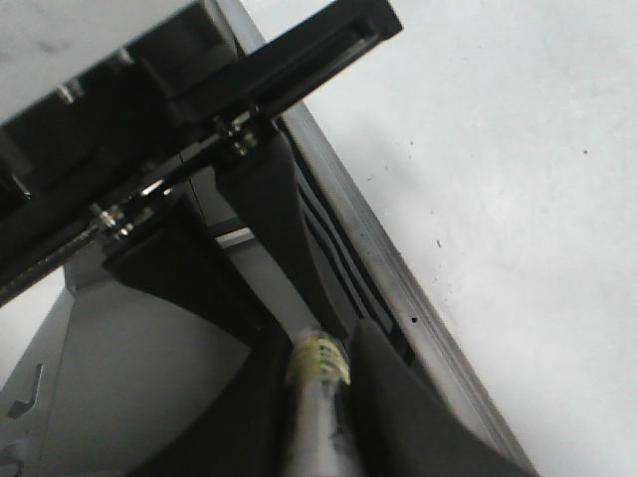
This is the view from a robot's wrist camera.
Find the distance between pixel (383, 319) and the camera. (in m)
0.259 meters
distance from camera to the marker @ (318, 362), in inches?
3.9 inches
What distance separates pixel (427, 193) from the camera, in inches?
10.1 inches
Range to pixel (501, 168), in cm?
23.0 centimeters
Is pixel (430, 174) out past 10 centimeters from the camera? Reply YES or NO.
YES
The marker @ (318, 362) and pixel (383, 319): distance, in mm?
165 millimeters
